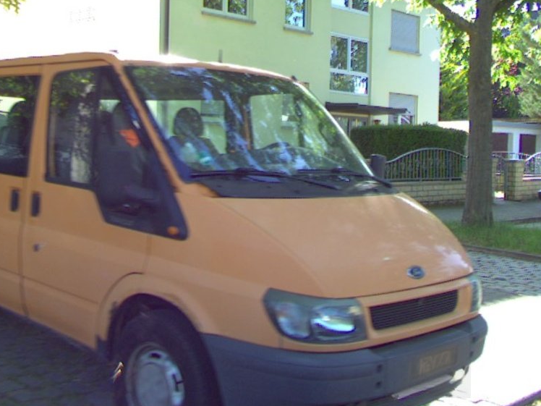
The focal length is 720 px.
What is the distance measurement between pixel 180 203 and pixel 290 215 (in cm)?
51

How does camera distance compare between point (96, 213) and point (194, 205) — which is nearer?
point (194, 205)

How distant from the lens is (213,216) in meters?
3.36

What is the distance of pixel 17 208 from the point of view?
14.2ft

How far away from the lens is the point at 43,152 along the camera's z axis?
4.15 metres

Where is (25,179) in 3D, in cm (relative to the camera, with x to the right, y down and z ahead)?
(-151, -13, 425)

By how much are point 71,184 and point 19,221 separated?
59 centimetres

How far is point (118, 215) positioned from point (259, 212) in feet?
2.64

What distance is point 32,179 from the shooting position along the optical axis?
13.8ft

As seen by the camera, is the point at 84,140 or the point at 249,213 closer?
the point at 249,213

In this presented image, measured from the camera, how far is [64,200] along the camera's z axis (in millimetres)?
4002

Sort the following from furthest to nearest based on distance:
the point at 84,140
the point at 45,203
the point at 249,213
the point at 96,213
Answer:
the point at 84,140 → the point at 45,203 → the point at 96,213 → the point at 249,213

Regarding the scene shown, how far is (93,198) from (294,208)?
1016 mm

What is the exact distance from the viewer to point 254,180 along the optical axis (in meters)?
3.57

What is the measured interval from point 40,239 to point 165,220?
3.63 ft

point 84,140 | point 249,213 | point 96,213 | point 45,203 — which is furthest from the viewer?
point 84,140

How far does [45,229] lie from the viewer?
4114mm

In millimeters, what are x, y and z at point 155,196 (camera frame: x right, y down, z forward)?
(-555, -29, 3424)

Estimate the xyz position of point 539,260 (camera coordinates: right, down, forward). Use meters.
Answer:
(3.58, 0.73, 10.84)

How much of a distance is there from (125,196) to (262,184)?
671 millimetres

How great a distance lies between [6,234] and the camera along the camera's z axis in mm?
4397

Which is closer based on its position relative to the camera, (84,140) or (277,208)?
(277,208)

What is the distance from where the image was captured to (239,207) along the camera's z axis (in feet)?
11.0
